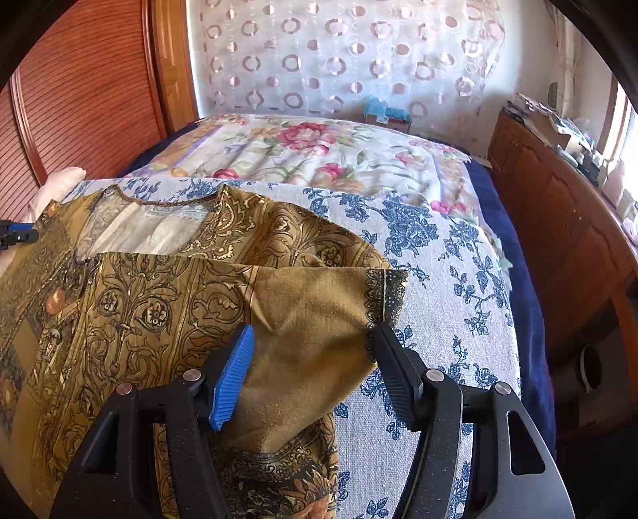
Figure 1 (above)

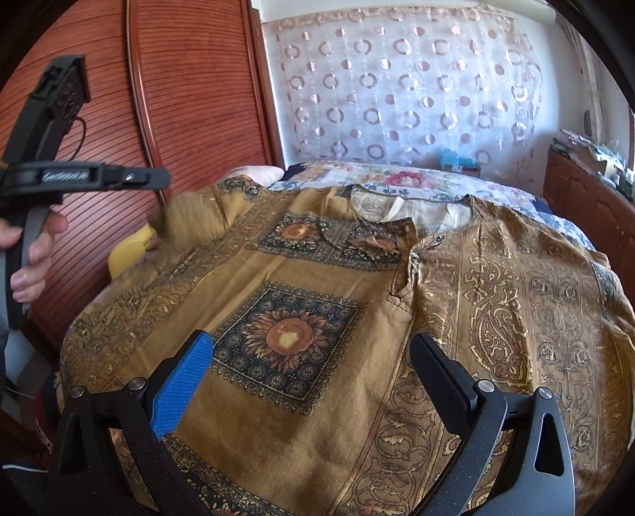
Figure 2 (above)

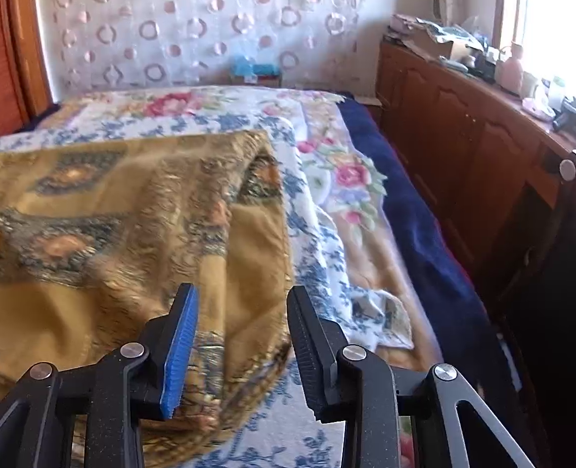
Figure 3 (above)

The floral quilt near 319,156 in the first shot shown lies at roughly 31.4 inches from the camera.
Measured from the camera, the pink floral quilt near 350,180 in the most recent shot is 32.6 inches away.
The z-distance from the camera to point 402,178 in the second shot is 44.2 inches.
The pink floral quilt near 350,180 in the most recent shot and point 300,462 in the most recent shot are 30.0 inches apart.
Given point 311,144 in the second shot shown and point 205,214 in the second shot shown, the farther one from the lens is point 311,144 in the second shot shown.
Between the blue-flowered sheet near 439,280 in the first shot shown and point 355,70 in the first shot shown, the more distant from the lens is point 355,70 in the first shot shown.
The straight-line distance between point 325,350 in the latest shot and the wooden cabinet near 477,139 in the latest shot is 52.5 inches.
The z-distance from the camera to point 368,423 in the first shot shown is 3.7 inches.
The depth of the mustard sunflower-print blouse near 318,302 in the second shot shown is 7.6 inches.
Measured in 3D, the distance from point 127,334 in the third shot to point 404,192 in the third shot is 31.0 inches.
